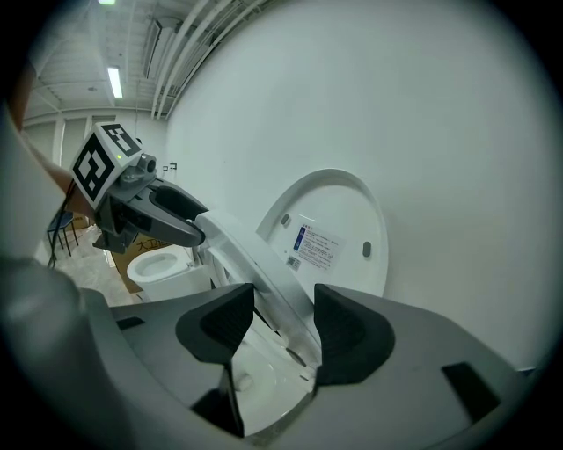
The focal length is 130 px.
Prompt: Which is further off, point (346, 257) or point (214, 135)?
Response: point (214, 135)

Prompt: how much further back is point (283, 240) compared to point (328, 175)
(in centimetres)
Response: 9.7

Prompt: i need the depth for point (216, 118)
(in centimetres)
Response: 80.2

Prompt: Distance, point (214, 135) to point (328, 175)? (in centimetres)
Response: 95.1

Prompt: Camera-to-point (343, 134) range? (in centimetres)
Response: 36.1

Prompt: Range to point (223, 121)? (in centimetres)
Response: 74.5

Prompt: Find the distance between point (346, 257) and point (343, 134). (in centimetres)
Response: 38.5

